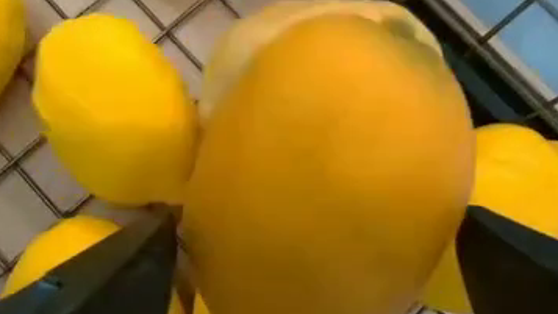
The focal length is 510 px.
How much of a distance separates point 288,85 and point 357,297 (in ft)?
0.14

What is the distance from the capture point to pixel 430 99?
91 mm

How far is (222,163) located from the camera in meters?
0.09

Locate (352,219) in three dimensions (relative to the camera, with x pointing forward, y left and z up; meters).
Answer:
(0.089, -0.013, -0.011)

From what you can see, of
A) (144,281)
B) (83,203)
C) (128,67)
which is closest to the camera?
(144,281)

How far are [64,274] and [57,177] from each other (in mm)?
126

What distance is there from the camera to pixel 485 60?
0.624 ft

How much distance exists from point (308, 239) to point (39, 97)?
9.9cm

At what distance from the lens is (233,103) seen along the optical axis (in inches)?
3.60

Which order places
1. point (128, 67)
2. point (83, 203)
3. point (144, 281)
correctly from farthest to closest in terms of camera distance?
1. point (83, 203)
2. point (128, 67)
3. point (144, 281)

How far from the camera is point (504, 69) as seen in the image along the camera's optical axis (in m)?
0.19

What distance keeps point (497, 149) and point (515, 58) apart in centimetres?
6.6

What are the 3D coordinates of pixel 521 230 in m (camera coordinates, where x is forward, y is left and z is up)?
(0.092, -0.043, -0.013)

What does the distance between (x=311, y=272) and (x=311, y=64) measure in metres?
0.04

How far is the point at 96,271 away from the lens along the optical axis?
2.96 inches

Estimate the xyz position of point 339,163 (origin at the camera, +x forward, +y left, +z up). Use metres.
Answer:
(0.086, -0.010, -0.001)

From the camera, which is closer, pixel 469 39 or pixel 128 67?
pixel 128 67

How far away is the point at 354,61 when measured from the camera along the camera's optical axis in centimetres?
8.7

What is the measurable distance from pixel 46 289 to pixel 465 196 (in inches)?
2.96

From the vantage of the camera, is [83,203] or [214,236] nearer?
[214,236]

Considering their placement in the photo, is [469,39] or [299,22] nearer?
[299,22]

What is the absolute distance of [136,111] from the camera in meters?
0.14

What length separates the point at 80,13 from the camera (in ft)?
0.65
